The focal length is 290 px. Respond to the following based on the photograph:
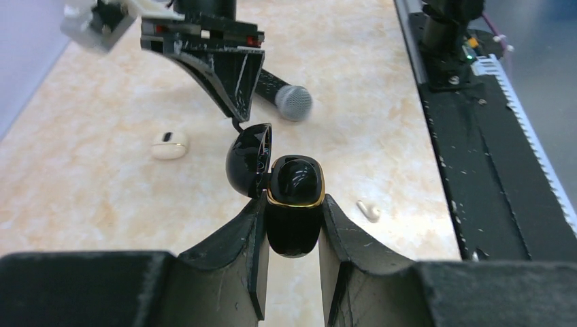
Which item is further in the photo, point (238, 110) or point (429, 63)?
point (429, 63)

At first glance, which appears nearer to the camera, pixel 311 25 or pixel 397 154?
pixel 397 154

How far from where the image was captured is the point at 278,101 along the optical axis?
0.43 metres

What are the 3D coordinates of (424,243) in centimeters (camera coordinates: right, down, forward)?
(15.1, 9.2, 33.6)

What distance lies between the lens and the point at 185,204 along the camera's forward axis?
39.8 centimetres

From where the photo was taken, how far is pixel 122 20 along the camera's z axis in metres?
0.21

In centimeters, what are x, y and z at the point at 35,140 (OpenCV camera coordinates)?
(-43.9, -3.9, 49.6)

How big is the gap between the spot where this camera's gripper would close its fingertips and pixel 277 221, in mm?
43

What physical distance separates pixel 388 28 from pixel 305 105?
264 mm

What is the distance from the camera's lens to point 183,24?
234 mm

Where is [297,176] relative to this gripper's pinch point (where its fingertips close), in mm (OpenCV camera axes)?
(2, -14, -38)

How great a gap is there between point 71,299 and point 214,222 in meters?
0.36

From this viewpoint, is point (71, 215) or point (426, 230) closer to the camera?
point (426, 230)

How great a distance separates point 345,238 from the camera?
0.288ft

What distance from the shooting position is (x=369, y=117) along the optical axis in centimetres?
44.2

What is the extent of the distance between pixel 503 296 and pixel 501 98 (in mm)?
495

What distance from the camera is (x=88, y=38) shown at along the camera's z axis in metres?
0.20

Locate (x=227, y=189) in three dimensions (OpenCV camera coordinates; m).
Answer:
(-0.090, 0.035, 0.403)

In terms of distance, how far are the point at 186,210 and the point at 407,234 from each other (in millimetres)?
283

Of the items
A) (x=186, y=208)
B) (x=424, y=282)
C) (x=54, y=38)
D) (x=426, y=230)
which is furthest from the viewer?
(x=54, y=38)

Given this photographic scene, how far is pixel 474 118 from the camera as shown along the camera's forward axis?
0.41 meters

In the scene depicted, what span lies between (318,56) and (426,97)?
0.659 ft

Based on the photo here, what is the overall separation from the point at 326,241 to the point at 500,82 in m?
0.48

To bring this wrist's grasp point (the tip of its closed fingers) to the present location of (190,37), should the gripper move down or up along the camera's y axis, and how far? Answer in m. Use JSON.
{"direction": "up", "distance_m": 0.124}

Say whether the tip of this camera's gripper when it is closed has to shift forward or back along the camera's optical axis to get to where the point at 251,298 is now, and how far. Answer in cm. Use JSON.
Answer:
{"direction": "back", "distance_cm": 6.6}

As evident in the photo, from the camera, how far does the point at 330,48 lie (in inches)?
21.06

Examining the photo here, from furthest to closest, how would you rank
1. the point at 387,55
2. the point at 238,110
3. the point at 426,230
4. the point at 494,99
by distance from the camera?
the point at 387,55
the point at 494,99
the point at 426,230
the point at 238,110
